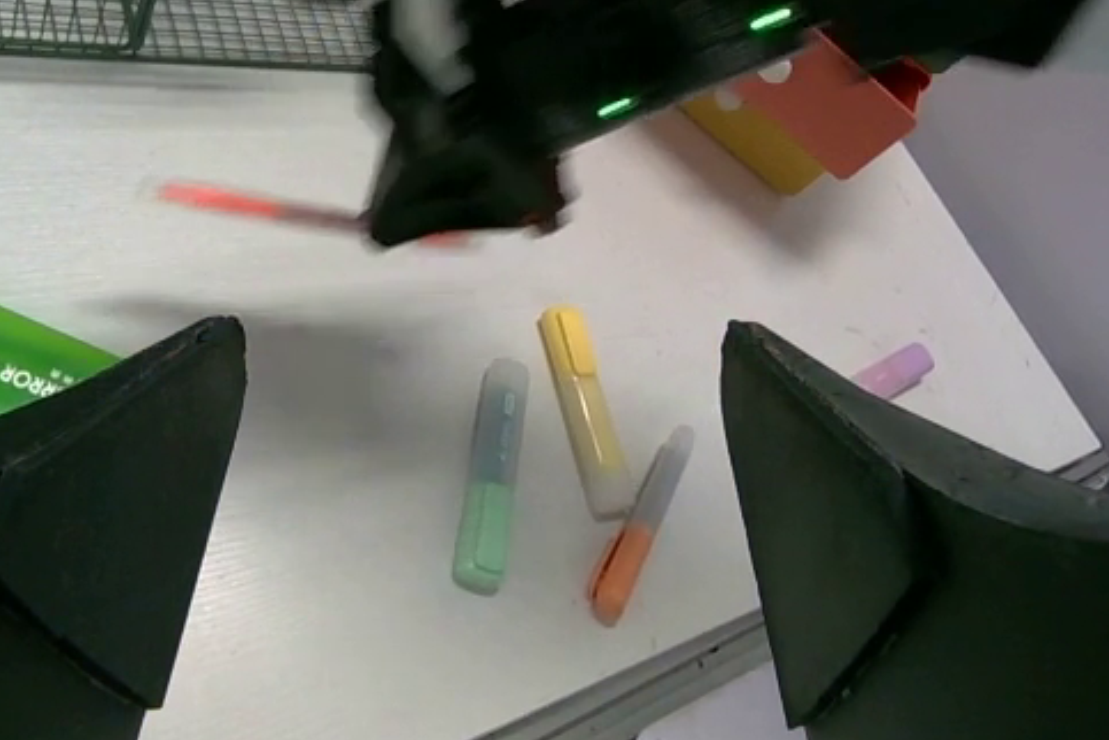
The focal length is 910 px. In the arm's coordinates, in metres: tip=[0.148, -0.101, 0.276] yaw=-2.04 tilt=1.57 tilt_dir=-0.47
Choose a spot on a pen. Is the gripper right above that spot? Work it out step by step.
Pen: at (256, 203)
Spot straight below the gripper: (143, 682)
Error right in the picture ≈ -0.003 m
Error up in the picture ≈ 0.231 m
Picture right, in the arm's axes = (cos(yaw), sin(yaw)) = (cos(-2.04), sin(-2.04)) = (-0.452, -0.892)
Picture up, in the arm's axes = (-sin(yaw), cos(yaw)) = (0.892, -0.452)
Move = error right · picture right + error up · picture up = -0.003 · (-0.452, -0.892) + 0.231 · (0.892, -0.452) = (0.207, -0.102) m
Goal = tip + move = (0.148, -0.101) + (0.207, -0.102) = (0.355, -0.203) m
Length of the move = √(0.207² + (-0.102)²) = 0.231 m
Lined up (within 0.02 m)? 0.231 ≥ 0.02, so no
